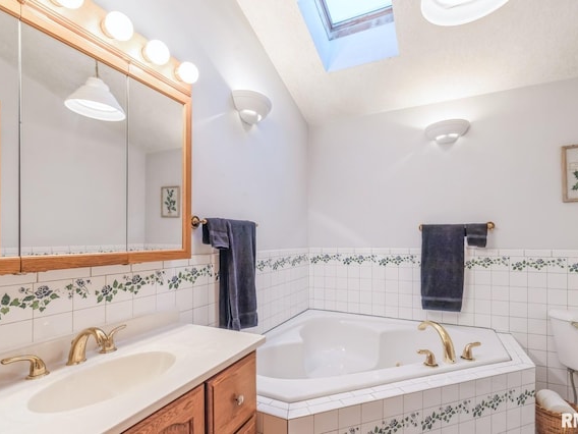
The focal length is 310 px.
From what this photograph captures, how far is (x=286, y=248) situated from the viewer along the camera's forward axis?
2.49 meters

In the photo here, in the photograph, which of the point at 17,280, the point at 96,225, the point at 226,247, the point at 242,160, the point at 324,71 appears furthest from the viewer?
the point at 324,71

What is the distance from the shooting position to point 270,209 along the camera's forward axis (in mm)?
2302

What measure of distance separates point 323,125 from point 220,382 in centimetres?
238

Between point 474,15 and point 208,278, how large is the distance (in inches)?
71.1

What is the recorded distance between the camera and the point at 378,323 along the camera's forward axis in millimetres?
2448

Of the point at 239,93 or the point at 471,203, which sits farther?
the point at 471,203

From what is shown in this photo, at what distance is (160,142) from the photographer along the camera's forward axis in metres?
1.41

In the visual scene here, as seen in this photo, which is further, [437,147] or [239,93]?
[437,147]

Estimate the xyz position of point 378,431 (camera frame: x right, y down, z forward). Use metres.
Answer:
(0.39, 0.93, 1.32)

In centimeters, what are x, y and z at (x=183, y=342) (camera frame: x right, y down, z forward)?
(-40, 48, 118)

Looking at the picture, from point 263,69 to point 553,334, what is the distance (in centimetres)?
274

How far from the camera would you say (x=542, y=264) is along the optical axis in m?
2.09

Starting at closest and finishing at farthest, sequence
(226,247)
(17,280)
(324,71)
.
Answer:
(17,280) < (226,247) < (324,71)

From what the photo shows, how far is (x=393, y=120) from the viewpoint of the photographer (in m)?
2.57

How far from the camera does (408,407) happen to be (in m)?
1.37

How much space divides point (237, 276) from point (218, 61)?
1.26m

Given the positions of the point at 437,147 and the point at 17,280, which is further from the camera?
the point at 437,147

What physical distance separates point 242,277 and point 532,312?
6.75 feet

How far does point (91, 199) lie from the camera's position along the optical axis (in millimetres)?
1136

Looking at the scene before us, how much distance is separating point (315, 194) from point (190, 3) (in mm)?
1727

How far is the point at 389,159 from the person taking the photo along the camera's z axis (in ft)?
8.46

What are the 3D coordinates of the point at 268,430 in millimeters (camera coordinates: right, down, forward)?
(-83, 855, 1228)
